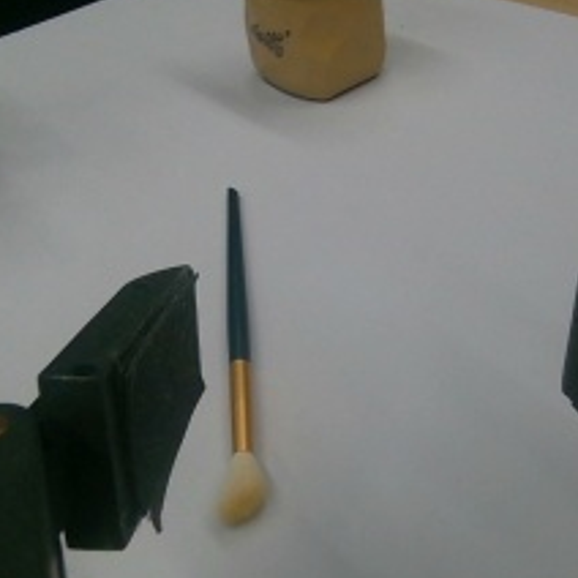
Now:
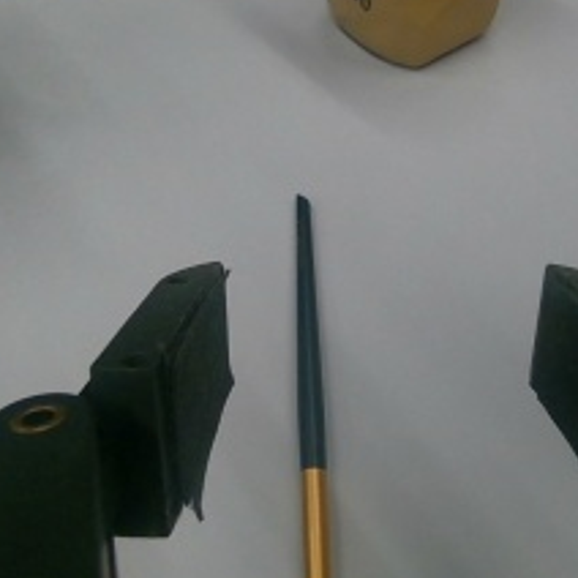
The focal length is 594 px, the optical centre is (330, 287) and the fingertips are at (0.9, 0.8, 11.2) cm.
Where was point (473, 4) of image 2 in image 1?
[363, 46]
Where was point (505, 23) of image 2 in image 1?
[395, 65]
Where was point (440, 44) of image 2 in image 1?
[343, 80]
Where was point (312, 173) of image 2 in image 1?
[242, 177]
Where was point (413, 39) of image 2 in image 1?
[319, 74]
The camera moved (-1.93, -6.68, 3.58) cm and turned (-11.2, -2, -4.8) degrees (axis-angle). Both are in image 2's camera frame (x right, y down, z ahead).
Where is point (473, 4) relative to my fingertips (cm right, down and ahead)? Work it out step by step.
Same point in image 1: (363, 46)
Lens distortion: small
Corrected for the turn = (363, 46) rotated by (11.2, 2, 4.8) degrees = (416, -99)
Disparity in y = -99 - 4 = -103 px
Pixels from centre = -99 - 287 = -386 px
Depth = (focal length × move down - pixels from centre × move ahead) / disparity = (594 × (-6.68) - (-386) × 3.58) / (-103) = (-3967.92 - (-1381.88)) / (-103) = -2586.04 / (-103) = 25.1 cm
Right of the camera ≈ 6.1 cm
Down from the camera ≈ -12.1 cm
Offset = (right, down, depth) - fingertips = (6.1, -12.1, 25.1) - (0.9, 0.8, 11.2) = (5.2, -12.9, 13.9) cm
Between the fingers? no
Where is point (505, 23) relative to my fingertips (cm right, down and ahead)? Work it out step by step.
Same point in image 1: (395, 65)
Lens distortion: small
Corrected for the turn = (395, 65) rotated by (11.2, 2, 4.8) degrees = (449, -73)
Disparity in y = -73 - 23 = -96 px
Pixels from centre = -73 - 287 = -360 px
Depth = (focal length × move down - pixels from centre × move ahead) / disparity = (594 × (-6.68) - (-360) × 3.58) / (-96) = (-3967.92 - (-1288.8)) / (-96) = -2679.12 / (-96) = 27.9 cm
Right of the camera = (x - centre x) × depth / focal length = (505 - 330) × 27.9 / 594 = 8.2 cm
Down from the camera = (y - centre y) × depth / focal length = (23 - 287) × 27.9 / 594 = -12.4 cm
Offset = (right, down, depth) - fingertips = (8.2, -12.4, 27.9) - (0.9, 0.8, 11.2) = (7.3, -13.2, 16.7) cm
Between the fingers? no
